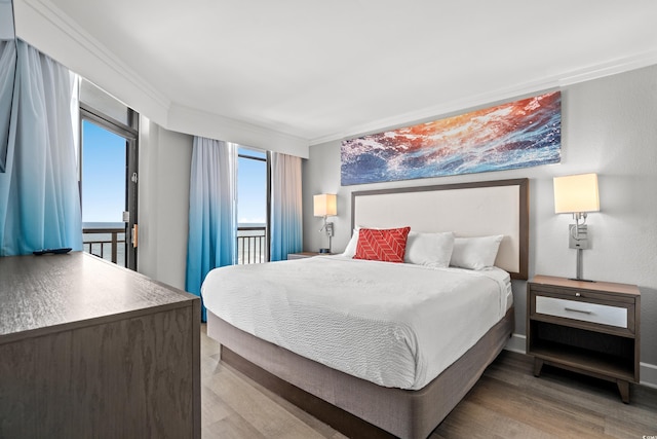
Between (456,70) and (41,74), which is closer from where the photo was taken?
(41,74)

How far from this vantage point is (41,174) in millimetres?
1850

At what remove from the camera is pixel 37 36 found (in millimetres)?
1827

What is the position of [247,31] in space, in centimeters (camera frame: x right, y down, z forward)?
(-57, -133, 212)

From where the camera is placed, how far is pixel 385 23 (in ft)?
6.64

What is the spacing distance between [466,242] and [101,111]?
12.2ft

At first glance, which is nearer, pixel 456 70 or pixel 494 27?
pixel 494 27

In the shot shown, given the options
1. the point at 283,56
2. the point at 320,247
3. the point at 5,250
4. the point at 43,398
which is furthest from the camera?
the point at 320,247

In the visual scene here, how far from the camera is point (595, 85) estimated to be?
258 centimetres

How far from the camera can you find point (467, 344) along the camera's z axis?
5.92ft

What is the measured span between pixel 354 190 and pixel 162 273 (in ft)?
8.75

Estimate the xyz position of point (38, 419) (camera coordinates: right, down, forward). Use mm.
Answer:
(-483, 333, 498)

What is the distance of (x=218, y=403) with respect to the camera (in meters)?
1.98

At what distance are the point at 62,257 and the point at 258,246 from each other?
3.71 m

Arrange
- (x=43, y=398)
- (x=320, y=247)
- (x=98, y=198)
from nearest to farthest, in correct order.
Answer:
(x=43, y=398), (x=98, y=198), (x=320, y=247)

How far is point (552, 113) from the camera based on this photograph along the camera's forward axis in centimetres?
277

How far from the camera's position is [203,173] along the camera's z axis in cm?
375

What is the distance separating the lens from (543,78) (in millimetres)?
2760

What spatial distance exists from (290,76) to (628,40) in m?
2.63

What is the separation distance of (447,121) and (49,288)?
141 inches

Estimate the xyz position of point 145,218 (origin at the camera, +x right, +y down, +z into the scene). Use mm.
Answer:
(-2029, -11, 3312)

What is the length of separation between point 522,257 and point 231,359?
2799 mm

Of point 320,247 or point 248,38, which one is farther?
point 320,247
